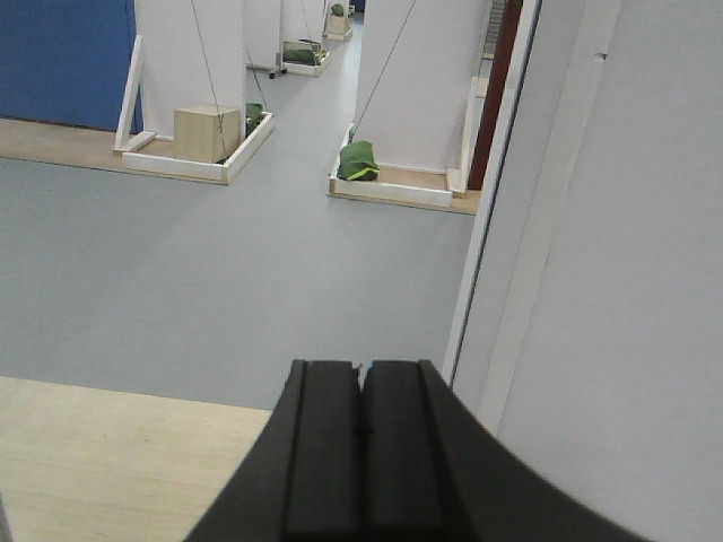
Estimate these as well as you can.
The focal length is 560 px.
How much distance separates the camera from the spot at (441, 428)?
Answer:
0.09 metres
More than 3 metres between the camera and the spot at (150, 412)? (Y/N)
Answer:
N
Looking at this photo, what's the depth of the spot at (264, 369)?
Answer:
1.58 metres
